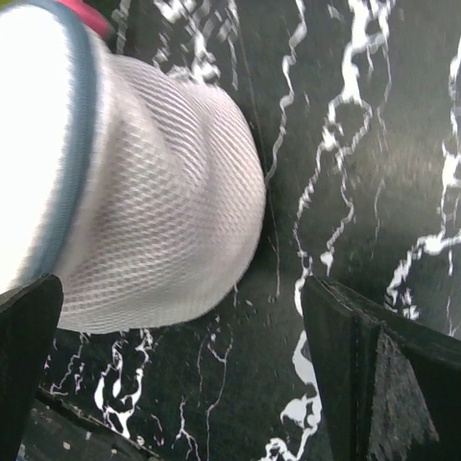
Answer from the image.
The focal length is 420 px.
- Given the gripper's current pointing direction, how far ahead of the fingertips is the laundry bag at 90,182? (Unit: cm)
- 2.5 centimeters more.
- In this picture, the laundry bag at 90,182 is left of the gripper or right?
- It's left for the laundry bag at 90,182.
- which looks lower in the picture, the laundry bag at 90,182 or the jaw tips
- The jaw tips are lower in the picture.
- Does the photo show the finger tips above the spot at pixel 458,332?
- Yes.
